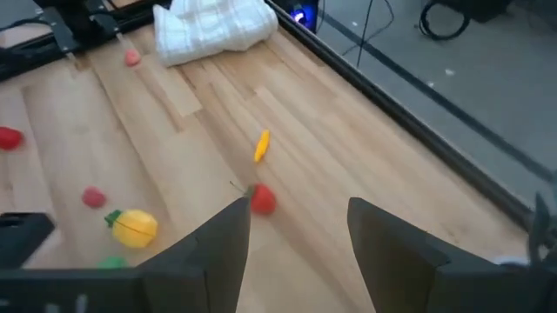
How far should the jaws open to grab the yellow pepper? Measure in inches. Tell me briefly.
Close to 2.2 in.

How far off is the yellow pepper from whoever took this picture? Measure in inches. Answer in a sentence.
It's about 14.0 in away.

